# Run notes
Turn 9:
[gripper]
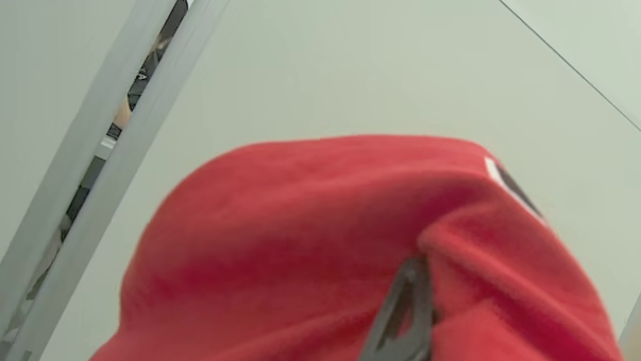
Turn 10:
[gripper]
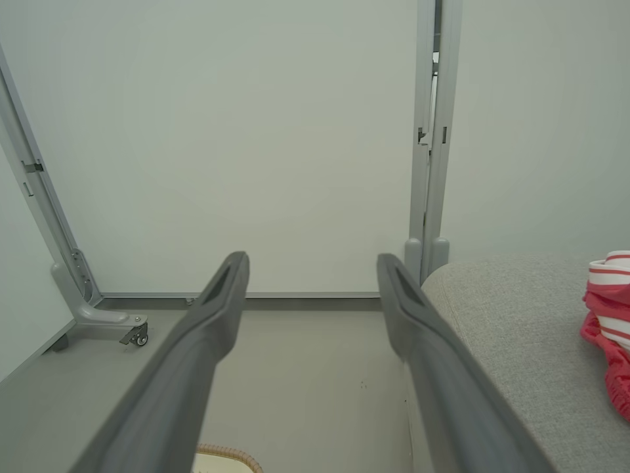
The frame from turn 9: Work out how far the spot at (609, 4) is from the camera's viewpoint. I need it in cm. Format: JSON {"value_cm": 93}
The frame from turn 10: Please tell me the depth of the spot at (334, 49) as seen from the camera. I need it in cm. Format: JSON {"value_cm": 65}
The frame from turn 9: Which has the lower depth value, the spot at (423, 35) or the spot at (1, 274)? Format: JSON {"value": "spot at (1, 274)"}
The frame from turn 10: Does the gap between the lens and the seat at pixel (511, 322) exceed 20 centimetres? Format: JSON {"value": true}
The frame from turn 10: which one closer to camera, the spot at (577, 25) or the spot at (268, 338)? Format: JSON {"value": "spot at (577, 25)"}
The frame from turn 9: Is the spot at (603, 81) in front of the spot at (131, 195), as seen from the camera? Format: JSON {"value": false}
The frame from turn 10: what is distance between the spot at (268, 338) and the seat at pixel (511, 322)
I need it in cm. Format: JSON {"value_cm": 64}
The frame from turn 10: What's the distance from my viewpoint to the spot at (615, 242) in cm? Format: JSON {"value_cm": 76}
